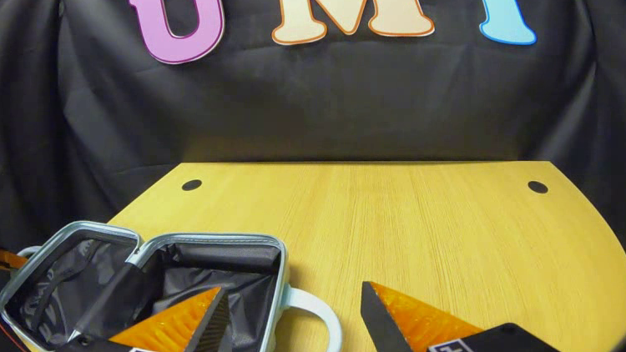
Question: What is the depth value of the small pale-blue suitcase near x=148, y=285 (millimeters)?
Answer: 304mm from the camera.

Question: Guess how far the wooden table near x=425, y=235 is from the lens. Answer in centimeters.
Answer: Maybe 42.5cm.

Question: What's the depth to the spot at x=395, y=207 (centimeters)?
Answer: Around 50.6cm.

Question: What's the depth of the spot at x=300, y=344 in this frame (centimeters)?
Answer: 26.2cm from the camera.

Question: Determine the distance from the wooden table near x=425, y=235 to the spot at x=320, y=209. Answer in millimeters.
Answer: Approximately 208mm.

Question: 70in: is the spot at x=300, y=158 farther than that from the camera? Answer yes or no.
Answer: no

